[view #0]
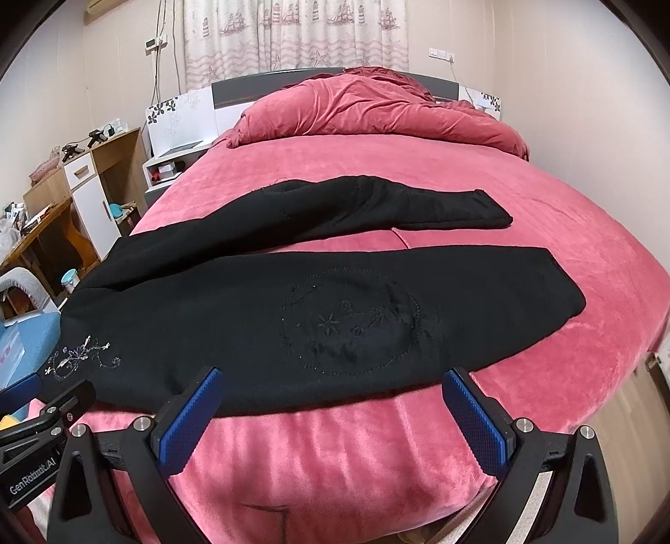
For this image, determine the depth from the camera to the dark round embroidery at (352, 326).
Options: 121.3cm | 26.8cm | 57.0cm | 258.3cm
26.8cm
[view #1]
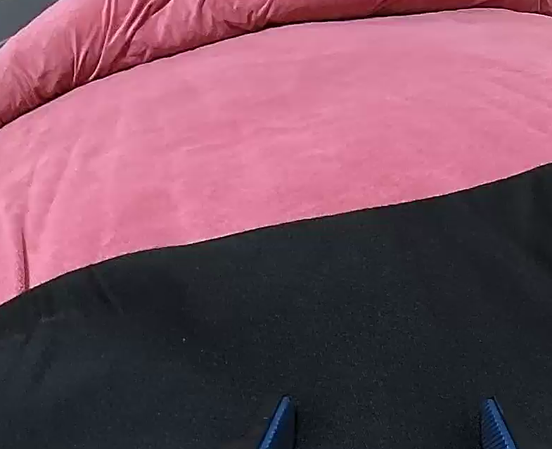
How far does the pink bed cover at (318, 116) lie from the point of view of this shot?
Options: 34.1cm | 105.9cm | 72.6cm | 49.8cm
34.1cm
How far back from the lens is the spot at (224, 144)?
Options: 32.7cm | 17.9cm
32.7cm
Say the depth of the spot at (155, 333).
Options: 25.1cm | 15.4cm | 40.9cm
15.4cm
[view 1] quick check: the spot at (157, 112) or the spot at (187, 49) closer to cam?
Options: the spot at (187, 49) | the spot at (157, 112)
the spot at (157, 112)
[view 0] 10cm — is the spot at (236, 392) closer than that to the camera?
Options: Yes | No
No
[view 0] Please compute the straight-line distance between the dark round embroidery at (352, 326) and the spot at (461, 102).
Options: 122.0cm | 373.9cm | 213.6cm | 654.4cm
213.6cm
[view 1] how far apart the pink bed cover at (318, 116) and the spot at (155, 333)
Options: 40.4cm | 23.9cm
23.9cm
